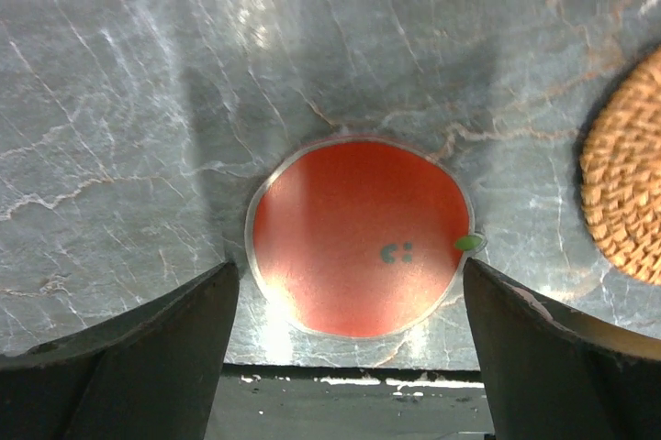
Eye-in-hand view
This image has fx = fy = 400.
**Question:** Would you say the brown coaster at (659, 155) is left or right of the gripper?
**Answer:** Confirmed: right.

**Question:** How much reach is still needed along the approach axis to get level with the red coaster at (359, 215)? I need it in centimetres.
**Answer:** Close to 0.8 centimeters.

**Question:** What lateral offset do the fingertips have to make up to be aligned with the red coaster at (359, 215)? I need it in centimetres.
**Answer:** About 0.4 centimeters to the right.

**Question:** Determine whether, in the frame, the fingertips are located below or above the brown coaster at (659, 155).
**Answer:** In the frame, the fingertips are below the brown coaster at (659, 155).

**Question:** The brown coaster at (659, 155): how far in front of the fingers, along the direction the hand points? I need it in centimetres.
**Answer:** About 1.2 centimeters, forward only.

